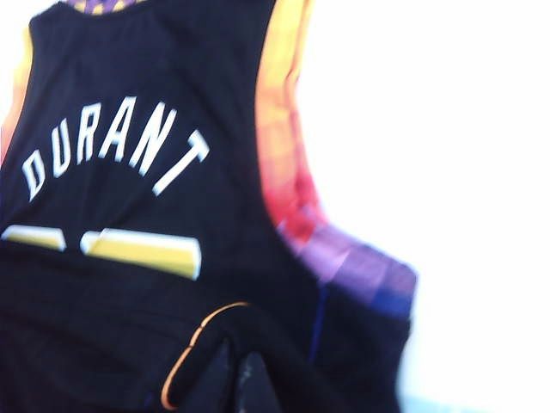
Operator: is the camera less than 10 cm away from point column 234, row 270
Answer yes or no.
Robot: No
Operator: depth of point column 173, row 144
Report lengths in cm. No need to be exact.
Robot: Approximately 25 cm
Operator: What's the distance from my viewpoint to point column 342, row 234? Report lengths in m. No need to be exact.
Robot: Approximately 0.18 m
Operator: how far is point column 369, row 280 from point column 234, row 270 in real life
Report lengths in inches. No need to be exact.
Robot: Approximately 3 in
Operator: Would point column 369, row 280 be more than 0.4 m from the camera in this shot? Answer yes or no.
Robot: No
